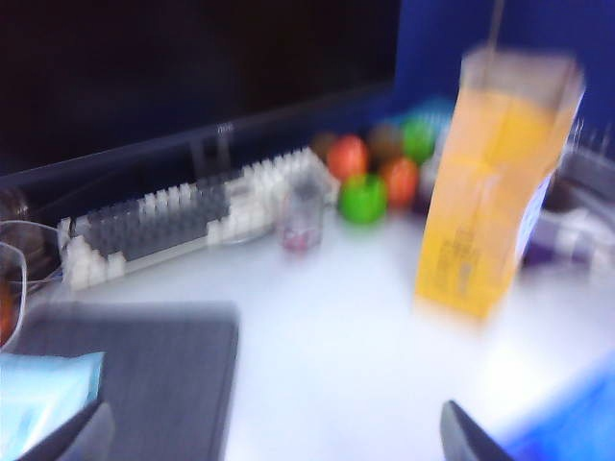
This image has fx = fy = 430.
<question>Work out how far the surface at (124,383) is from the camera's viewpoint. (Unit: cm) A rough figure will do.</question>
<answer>Somewhere near 48 cm.</answer>
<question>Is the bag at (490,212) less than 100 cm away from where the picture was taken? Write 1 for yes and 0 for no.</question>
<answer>1</answer>
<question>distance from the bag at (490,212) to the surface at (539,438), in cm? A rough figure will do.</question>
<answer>I get 23 cm.</answer>
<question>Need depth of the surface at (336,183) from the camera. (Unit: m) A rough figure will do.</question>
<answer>About 0.75 m.</answer>
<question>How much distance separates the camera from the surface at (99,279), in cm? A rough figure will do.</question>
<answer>Estimated at 61 cm.</answer>
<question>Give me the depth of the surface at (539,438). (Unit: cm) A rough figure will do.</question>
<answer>About 44 cm.</answer>
